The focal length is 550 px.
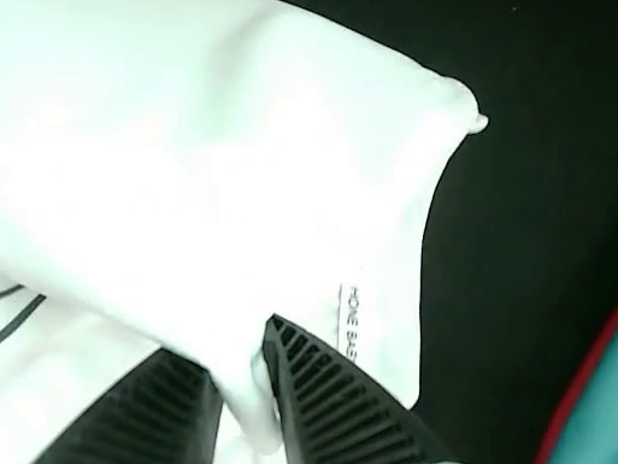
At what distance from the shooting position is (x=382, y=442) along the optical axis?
90 mm

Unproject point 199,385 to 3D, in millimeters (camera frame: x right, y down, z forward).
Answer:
(-22, 30, 106)

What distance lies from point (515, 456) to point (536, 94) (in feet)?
0.455

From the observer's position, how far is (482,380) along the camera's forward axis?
0.216m

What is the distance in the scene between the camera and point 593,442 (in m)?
0.193

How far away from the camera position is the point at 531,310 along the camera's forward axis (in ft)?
0.701

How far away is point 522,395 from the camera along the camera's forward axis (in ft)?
0.717

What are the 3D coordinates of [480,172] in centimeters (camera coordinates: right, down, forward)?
(6.1, -2.1, 20.2)

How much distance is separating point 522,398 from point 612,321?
0.044 meters

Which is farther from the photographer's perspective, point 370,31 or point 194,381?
point 370,31

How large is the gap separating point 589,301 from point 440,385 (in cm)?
6.5

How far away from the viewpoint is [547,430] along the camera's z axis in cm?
22.1

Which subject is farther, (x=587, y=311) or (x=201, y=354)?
(x=587, y=311)

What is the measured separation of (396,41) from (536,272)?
0.327 ft

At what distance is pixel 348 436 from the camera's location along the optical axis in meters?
0.091

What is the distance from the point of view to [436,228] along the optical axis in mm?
203
